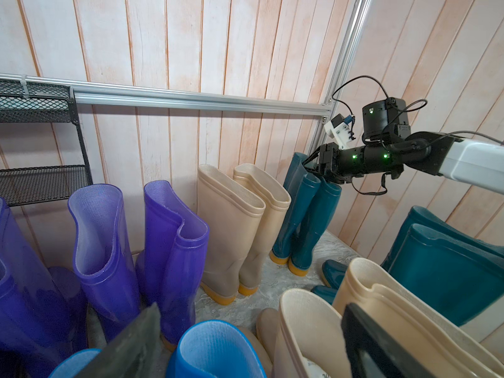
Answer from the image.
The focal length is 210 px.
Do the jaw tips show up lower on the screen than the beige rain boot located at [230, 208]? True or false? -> True.
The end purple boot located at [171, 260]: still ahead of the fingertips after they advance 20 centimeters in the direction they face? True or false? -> False.
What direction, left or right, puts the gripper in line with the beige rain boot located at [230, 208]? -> left
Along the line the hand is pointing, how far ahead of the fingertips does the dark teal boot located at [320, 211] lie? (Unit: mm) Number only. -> 338
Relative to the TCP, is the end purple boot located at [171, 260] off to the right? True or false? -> False.
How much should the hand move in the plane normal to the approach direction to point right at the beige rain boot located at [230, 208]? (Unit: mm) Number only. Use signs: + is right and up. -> (-36, -100)
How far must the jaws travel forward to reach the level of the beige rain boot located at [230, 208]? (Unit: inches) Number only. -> 10.1
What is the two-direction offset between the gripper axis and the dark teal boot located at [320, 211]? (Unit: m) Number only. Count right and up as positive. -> (+0.154, -0.158)
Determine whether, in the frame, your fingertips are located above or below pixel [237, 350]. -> Above.
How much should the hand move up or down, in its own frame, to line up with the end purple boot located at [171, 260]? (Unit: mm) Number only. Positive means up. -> -111
